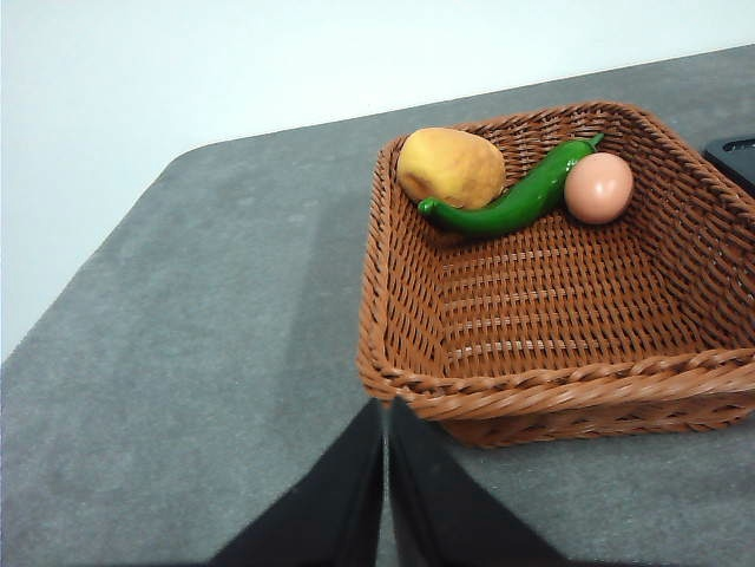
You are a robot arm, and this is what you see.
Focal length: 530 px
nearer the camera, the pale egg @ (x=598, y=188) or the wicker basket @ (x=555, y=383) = the wicker basket
